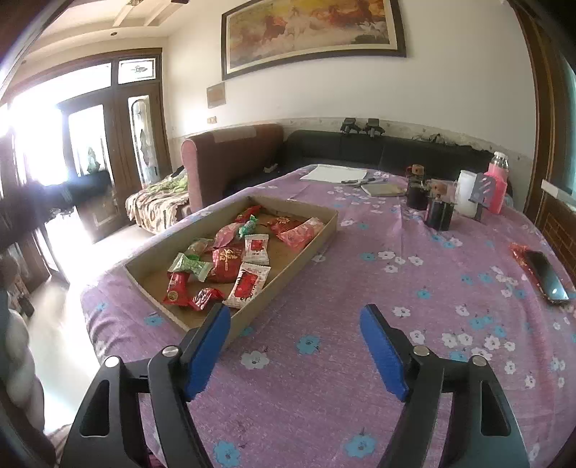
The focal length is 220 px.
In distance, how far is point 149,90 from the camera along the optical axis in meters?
2.091

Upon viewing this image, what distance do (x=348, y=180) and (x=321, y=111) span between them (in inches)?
56.09

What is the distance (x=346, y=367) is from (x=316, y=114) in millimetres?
2016

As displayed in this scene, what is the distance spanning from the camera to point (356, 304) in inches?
9.50

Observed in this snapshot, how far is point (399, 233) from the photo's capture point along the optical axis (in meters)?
0.364

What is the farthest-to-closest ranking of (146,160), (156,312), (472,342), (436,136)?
(146,160) > (436,136) > (156,312) > (472,342)

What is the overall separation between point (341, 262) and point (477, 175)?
427 millimetres

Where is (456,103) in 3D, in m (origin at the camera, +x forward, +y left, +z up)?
(1.077, -1.245, 1.100)

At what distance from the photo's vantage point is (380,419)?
0.127 meters

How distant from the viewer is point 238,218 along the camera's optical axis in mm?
414

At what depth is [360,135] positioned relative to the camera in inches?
58.93

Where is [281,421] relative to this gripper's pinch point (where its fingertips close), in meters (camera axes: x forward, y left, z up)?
(0.003, 0.011, -0.098)

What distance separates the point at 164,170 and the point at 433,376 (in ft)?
11.952

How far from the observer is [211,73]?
1.901 meters

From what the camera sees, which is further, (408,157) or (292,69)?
(292,69)

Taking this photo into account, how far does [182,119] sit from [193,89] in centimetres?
47.9

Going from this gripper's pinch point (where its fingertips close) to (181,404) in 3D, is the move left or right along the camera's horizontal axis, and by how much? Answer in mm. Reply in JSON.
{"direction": "left", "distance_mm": 34}

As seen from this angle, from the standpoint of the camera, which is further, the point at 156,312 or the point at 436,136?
the point at 436,136

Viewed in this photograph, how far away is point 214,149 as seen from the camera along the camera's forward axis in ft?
4.313

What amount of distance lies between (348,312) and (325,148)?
162.4cm

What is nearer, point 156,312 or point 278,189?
point 156,312

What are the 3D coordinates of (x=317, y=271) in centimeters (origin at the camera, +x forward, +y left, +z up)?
(29.7, -3.2, -3.2)

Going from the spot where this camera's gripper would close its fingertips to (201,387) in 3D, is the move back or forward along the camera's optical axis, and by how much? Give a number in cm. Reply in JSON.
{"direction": "back", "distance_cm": 6.4}

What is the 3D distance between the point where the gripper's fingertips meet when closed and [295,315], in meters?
0.109

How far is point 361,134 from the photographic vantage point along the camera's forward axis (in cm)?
150.0

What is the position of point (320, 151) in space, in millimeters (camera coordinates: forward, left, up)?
(1629, -208, 755)

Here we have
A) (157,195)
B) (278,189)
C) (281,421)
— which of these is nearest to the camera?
(281,421)
